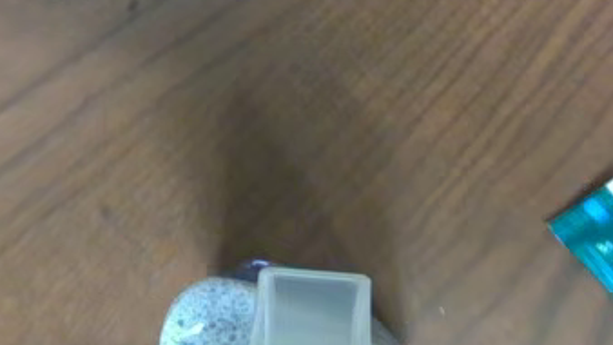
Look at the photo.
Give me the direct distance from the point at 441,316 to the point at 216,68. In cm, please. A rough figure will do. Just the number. 14
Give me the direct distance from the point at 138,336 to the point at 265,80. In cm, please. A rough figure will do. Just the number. 12
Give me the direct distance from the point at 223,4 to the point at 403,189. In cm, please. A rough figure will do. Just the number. 11
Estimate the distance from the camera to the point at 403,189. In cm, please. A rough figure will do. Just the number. 24
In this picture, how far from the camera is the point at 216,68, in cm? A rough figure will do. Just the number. 24
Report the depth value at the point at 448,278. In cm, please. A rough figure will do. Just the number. 23
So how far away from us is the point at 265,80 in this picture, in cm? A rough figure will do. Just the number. 24
